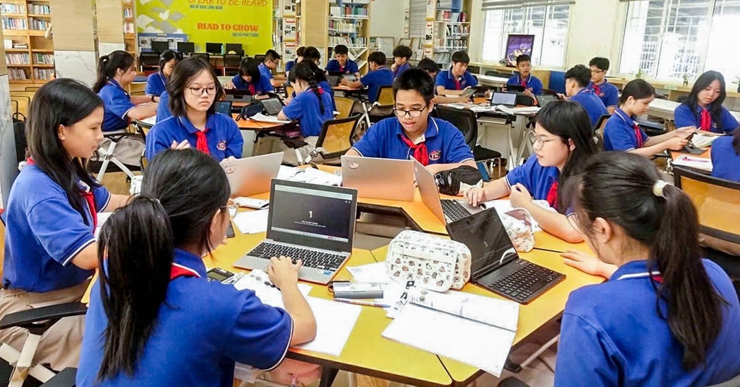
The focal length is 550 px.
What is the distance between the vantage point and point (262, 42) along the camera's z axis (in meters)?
13.0

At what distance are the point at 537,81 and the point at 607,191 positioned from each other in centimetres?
690

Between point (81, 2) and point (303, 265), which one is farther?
point (81, 2)

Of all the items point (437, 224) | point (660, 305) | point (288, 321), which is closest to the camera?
point (660, 305)

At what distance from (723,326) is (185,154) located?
1224 mm

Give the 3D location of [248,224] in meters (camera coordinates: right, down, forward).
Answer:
(-0.50, 0.12, 2.23)

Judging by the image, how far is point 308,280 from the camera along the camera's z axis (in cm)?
174

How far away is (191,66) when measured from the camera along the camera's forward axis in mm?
2941

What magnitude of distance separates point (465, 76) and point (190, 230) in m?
7.37

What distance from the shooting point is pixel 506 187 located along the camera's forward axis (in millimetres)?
2641

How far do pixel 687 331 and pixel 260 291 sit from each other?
1.10 meters

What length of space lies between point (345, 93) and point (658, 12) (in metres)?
4.69

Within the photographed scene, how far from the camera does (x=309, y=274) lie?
177cm

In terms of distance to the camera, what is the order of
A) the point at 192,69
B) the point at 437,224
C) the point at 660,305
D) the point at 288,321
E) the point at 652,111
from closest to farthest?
the point at 660,305 < the point at 288,321 < the point at 437,224 < the point at 192,69 < the point at 652,111

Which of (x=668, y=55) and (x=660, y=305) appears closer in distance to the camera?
(x=660, y=305)

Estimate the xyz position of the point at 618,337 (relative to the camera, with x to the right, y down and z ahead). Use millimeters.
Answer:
(482, 280, 1060)

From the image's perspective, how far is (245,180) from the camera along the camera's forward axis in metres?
2.57

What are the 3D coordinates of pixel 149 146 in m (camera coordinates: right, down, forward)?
(-1.21, -0.26, 3.01)

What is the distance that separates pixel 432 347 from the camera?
1.39 m

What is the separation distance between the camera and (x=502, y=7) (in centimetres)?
1039

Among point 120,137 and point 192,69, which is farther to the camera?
point 120,137

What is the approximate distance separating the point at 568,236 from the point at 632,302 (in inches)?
43.4

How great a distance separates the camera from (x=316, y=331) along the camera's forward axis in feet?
4.66
